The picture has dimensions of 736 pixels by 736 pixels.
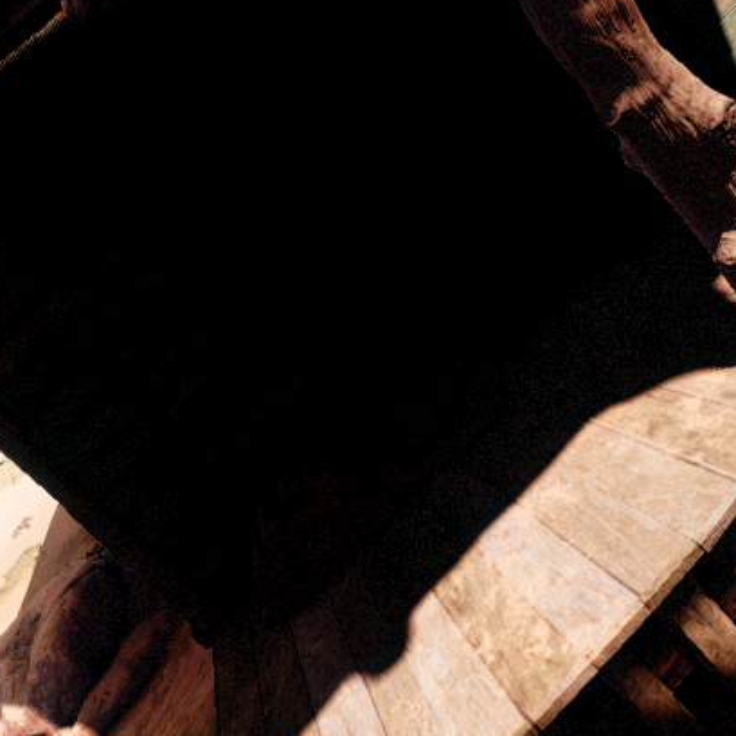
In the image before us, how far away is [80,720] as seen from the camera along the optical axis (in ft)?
19.1

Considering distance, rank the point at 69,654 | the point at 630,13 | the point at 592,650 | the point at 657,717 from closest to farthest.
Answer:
1. the point at 630,13
2. the point at 592,650
3. the point at 657,717
4. the point at 69,654

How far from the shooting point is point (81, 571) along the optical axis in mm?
7253

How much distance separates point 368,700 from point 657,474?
55.0 inches

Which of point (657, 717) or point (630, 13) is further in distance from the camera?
point (657, 717)

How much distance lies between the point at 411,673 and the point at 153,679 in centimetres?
472

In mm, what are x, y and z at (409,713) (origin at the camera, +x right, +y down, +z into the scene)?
(121, 1201, 2285)

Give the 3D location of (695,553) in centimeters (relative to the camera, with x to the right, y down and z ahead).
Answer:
(101, 55, 205)

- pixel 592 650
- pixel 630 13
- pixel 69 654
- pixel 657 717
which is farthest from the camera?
pixel 69 654

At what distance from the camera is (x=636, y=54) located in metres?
1.83

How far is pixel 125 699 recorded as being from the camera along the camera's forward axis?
19.5 feet

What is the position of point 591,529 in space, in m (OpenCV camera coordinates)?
(0.80, 0.56, 2.33)

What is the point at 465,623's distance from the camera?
94.2 inches

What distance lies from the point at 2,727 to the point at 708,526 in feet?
24.3

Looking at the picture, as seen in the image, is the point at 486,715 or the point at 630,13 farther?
the point at 486,715

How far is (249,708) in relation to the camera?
2933mm

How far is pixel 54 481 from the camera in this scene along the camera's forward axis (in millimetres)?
3239

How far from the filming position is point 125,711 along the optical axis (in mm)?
5943

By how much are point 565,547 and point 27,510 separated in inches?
585

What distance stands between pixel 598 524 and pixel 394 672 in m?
0.97

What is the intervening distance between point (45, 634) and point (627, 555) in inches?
255

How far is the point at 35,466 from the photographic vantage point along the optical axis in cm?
319

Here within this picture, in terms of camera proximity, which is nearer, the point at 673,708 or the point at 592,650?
the point at 592,650
